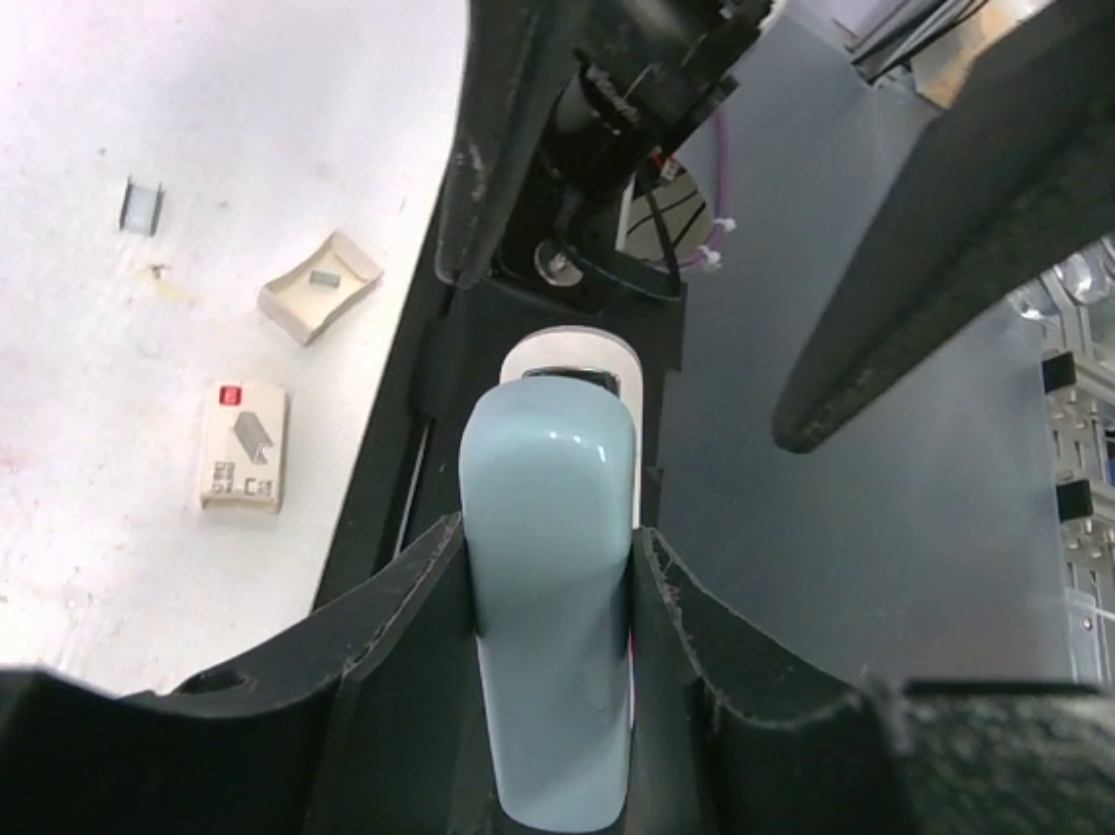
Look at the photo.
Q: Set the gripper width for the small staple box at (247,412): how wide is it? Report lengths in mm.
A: 32 millimetres
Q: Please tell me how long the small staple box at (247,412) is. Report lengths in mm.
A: 52 millimetres
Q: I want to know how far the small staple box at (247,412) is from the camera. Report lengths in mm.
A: 322 millimetres
